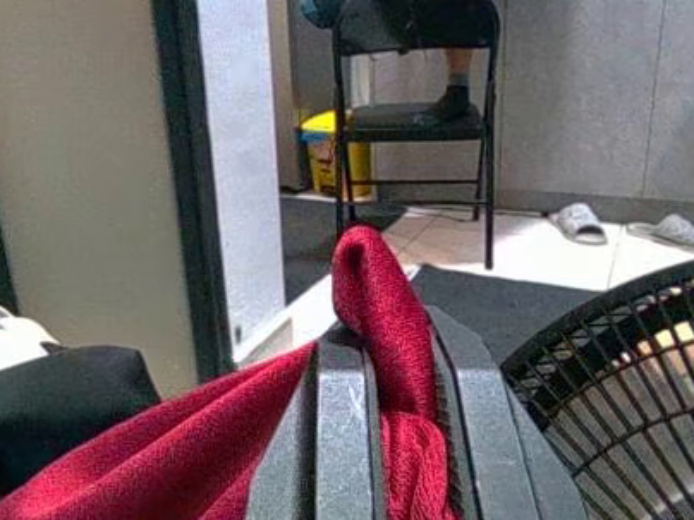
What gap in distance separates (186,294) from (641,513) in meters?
0.960

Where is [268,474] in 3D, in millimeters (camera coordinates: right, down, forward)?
(-9, 23, 76)

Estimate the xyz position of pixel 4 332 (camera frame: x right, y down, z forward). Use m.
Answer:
(-0.179, 0.038, 0.357)

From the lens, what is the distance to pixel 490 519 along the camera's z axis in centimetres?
7.0

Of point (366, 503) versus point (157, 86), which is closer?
point (366, 503)

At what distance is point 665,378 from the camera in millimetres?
271

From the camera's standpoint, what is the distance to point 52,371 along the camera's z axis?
285mm

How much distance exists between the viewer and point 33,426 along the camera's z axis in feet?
0.906

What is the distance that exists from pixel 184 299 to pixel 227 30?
44.8cm

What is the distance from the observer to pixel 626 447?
0.276 metres

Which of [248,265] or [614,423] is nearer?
[614,423]

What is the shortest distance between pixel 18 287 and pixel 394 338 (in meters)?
1.020

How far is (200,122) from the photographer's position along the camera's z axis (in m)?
1.078

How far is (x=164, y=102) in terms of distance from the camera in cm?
104.7

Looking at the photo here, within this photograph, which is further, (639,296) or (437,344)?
(639,296)

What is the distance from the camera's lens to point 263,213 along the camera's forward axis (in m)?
1.283

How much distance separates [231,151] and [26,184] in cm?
33.7

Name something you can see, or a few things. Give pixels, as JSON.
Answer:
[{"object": "black folding chair", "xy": [416, 66]}]
